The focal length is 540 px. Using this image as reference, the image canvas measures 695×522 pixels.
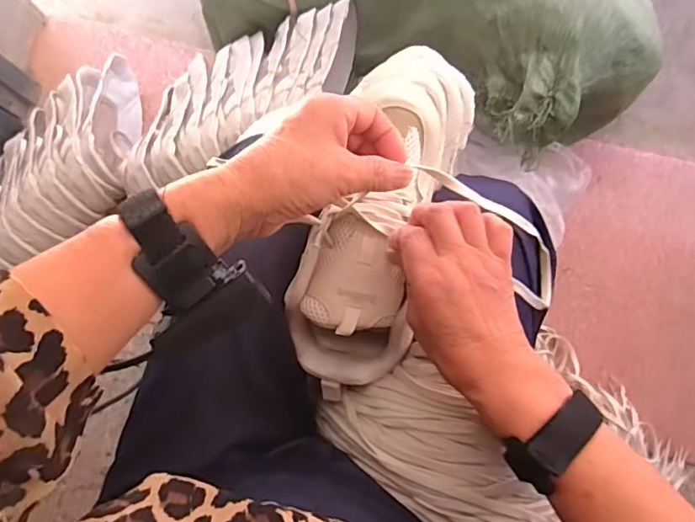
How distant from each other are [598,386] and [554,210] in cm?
30.3

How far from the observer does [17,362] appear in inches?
9.32

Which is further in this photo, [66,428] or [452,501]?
[452,501]

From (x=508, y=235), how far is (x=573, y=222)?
630mm

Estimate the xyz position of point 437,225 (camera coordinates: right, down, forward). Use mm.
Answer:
(57, -23, 342)

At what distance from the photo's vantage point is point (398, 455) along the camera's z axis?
1.307ft

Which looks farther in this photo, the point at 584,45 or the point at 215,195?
the point at 584,45

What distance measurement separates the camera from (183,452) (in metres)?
0.403

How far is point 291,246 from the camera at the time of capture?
16.13 inches

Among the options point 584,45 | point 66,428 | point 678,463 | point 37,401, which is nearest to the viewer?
point 37,401

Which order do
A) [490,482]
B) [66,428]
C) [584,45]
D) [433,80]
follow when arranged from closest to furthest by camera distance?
[66,428] → [490,482] → [433,80] → [584,45]

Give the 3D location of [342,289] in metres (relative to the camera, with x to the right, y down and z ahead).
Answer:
(-0.003, 0.020, 0.386)

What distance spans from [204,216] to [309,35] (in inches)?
25.46

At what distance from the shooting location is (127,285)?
10.45 inches

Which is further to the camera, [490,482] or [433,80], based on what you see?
[433,80]

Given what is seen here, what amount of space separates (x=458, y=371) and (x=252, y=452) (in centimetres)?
19.1

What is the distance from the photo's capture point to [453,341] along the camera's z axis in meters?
0.325

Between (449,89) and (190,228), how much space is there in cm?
28.7

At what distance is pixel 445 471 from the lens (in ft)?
1.277

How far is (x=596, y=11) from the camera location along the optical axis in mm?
654

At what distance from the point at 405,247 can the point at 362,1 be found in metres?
0.609

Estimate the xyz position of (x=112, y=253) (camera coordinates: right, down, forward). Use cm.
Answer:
(-11.2, -0.3, 25.9)

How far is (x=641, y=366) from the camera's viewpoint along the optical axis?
35.23 inches
